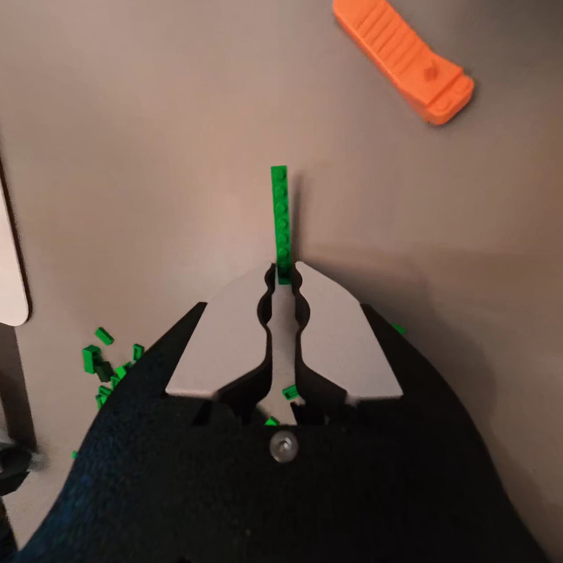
By my estimate, the point at (13, 175) is 18.4 cm from the camera.
Checking the point at (456, 174) against the point at (49, 54), the farther from the camera turns out to be the point at (49, 54).
Measured from the camera, the point at (476, 349) is 13.1 cm away.
